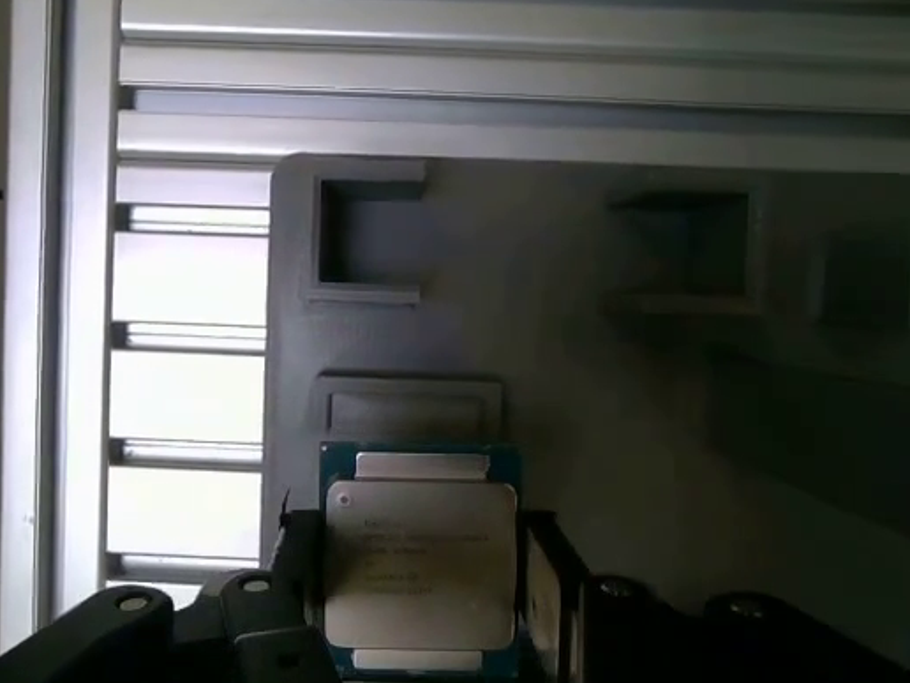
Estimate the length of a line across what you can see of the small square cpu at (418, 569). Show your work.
Real size ≈ 5.0 cm
Edges: (418, 674), (420, 447)
Size in the image = sqrt((420 - 418)^2 + (674 - 447)^2) = 227 px
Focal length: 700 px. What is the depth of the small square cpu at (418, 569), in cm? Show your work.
Depth = focal length * real size / size in the image = 700 * 5.0 / 227 = 15.4 cm
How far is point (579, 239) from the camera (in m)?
0.225
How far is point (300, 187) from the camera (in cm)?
22.5
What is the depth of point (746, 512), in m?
0.228
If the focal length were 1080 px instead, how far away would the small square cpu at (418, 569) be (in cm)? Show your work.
Depth = focal length * real size / size in the image = 1080 * 5.0 / 227 = 23.8 cm
